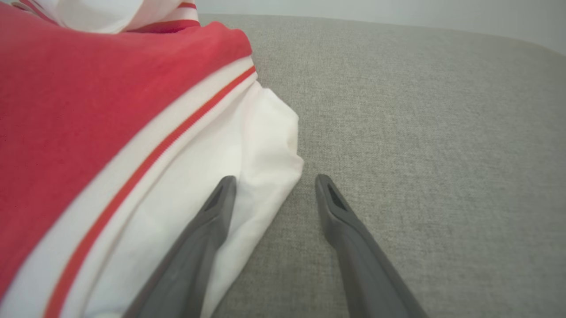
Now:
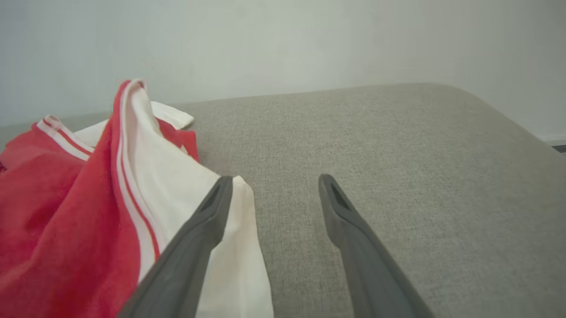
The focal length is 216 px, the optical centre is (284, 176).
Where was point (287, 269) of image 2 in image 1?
[405, 205]
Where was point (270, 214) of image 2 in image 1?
[374, 140]
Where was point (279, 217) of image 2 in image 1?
[386, 146]
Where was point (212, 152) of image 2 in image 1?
[287, 62]
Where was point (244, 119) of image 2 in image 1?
[320, 34]
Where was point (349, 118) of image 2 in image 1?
[451, 54]
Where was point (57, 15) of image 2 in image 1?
out of view
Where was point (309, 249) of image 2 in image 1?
[430, 187]
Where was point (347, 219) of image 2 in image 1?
on the gripper
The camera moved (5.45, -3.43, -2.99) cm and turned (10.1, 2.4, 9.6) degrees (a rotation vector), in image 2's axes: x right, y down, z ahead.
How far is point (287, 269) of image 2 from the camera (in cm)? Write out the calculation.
Match in image 1: (405, 205)
Lens distortion: small
Corrected for the turn = (405, 205) rotated by (-10.1, -2.4, -9.6) degrees = (403, 223)
Parallax in x = 403 − 287 = 116 px
Pixels from centre = 403 − 284 = 119 px
Depth = (focal length × move right − pixels from centre × move ahead) ÷ parallax = (216 × 5.45 − 119 × (-2.99)) ÷ 116 = (1177.2 − (-355.81)) ÷ 116 = 1533.01 ÷ 116 = 13.2 cm
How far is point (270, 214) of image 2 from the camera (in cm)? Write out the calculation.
Match in image 1: (374, 140)
Lens distortion: small
Corrected for the turn = (374, 140) rotated by (-10.1, -2.4, -9.6) degrees = (358, 165)
Parallax in x = 358 − 270 = 88 px
Pixels from centre = 358 − 284 = 74 px
Depth = (focal length × move right − pixels from centre × move ahead) ÷ parallax = (216 × 5.45 − 74 × (-2.99)) ÷ 88 = (1177.2 − (-221.26)) ÷ 88 = 1398.46 ÷ 88 = 15.9 cm
